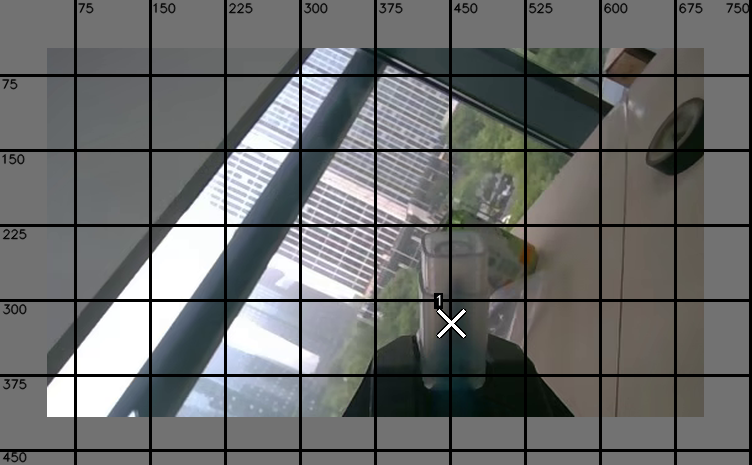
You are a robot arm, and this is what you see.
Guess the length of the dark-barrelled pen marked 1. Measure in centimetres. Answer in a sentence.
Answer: I'd say 2.5 cm.
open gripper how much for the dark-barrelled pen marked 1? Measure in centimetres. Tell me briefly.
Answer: About 1.1 cm, judging by the image.
